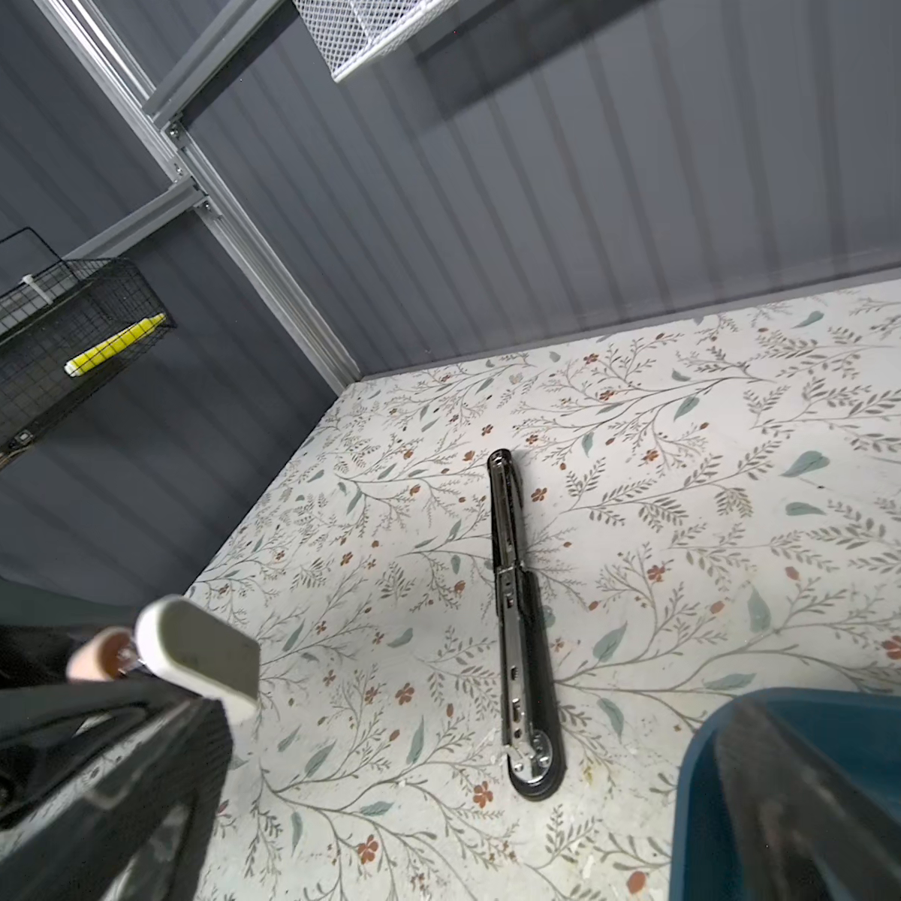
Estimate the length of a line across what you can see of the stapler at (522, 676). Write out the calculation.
True size: about 28.5 cm
Edge pixels: (491, 452), (540, 799)
Size in the image = sqrt((540 - 491)^2 + (799 - 452)^2) = 350 px
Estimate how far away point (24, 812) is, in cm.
18.7
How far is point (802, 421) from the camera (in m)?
0.395
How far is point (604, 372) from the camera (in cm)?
56.8
